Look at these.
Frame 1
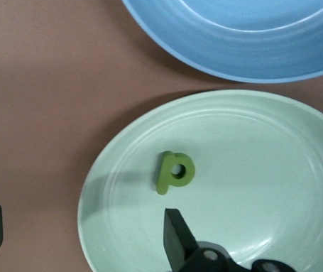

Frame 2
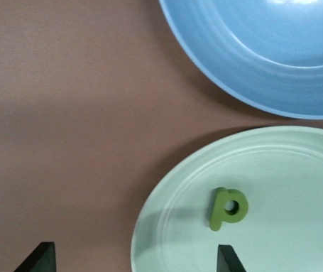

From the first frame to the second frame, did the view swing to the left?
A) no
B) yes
B) yes
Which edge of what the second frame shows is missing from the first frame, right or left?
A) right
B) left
B) left
